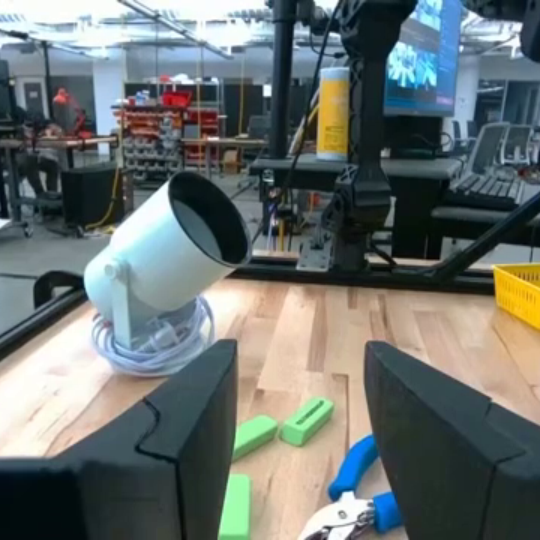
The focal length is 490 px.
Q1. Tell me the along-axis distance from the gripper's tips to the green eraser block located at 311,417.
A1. ~168 millimeters

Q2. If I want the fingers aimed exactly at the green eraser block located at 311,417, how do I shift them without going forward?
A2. 24 millimeters right; 140 millimeters down

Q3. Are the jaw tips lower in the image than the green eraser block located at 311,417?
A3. no

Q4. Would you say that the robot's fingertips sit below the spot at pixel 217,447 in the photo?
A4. no

